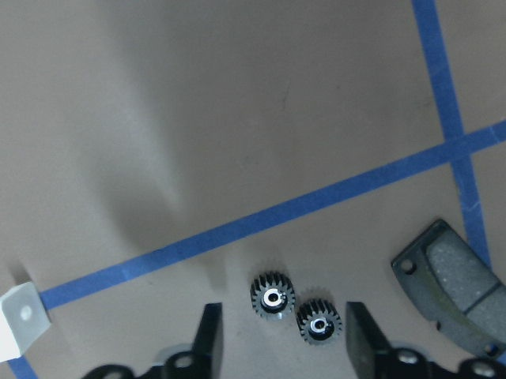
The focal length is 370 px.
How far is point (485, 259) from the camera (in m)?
0.191
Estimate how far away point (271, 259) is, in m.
0.181
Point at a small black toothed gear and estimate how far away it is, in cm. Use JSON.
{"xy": [273, 294], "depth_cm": 18.1}
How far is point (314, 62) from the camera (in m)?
0.160
